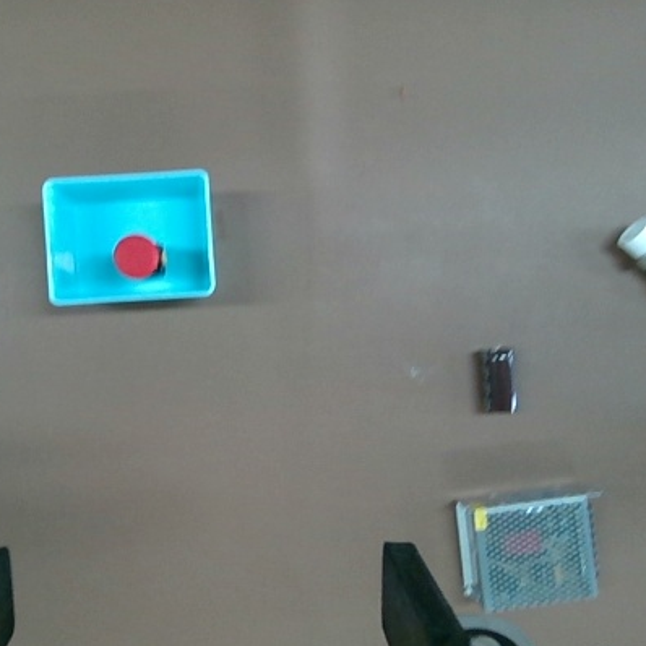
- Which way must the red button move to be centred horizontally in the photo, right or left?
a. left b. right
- b
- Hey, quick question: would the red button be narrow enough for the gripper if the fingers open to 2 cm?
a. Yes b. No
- b
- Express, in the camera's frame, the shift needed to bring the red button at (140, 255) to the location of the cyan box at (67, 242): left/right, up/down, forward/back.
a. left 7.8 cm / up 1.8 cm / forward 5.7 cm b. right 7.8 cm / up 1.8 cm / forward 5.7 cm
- a
